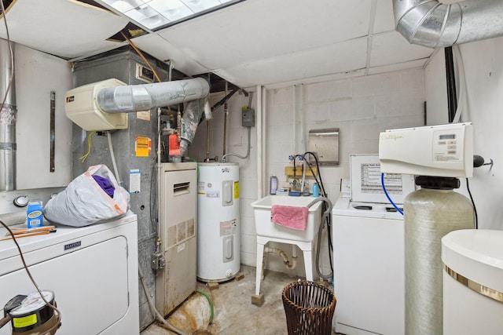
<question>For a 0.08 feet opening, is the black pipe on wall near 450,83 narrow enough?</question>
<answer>Nope</answer>
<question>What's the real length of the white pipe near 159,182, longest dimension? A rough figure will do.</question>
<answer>The span of the white pipe near 159,182 along its longest direction is 4 feet.</answer>
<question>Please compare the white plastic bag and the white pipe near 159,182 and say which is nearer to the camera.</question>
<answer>The nearer to the camera, of the white plastic bag and the white pipe near 159,182, is the white plastic bag.</answer>
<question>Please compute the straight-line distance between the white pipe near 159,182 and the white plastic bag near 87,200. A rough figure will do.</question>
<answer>The distance from the white pipe near 159,182 to the white plastic bag near 87,200 is 2 feet.</answer>
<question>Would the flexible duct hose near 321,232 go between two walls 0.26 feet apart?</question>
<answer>Yep</answer>
